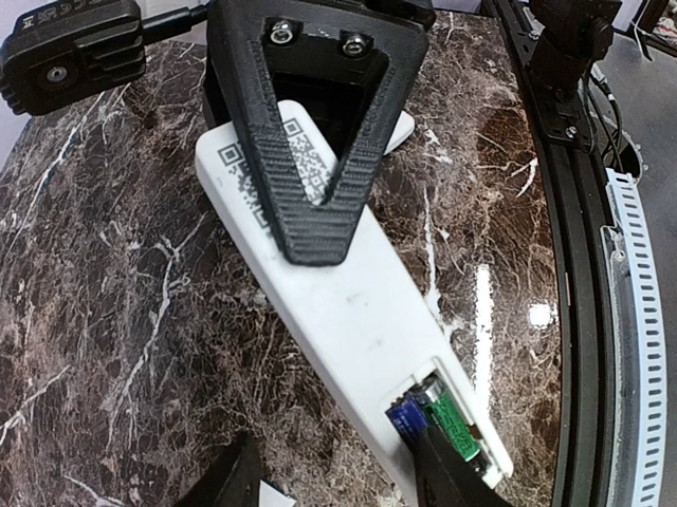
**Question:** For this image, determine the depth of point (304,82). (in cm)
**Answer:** About 10.8 cm.

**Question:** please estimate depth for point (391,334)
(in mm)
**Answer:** About 97 mm.

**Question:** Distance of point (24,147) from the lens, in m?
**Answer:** 0.389 m from the camera.

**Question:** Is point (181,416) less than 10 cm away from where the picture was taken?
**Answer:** No.

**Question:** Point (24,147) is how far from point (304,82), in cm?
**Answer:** Best guess: 53.4 cm.

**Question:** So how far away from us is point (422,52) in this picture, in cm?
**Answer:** Depth: 9.5 cm.

